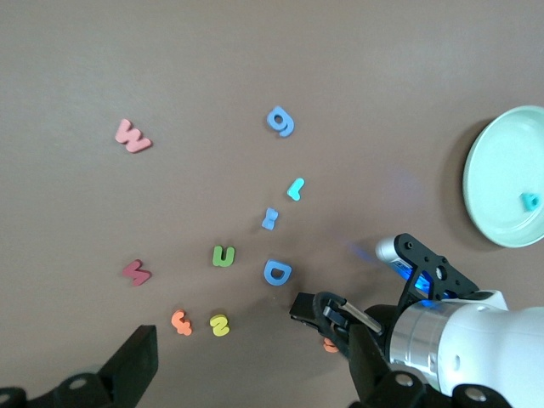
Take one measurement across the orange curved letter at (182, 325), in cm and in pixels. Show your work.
Real span ≈ 3.2 cm
Endpoints: (175, 312), (188, 335)
Span in the image = sqrt((188 - 175)^2 + (335 - 312)^2) = 26 px
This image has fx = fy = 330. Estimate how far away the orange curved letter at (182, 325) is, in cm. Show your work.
Depth = focal length * real span / span in the image = 330 * 3.2 / 26 = 40.6 cm
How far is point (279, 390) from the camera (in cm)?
43.8
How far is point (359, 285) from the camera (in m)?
0.449
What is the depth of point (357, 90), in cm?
41.4
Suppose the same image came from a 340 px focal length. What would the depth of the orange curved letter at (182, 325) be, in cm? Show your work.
Depth = focal length * real span / span in the image = 340 * 3.2 / 26 = 41.8 cm
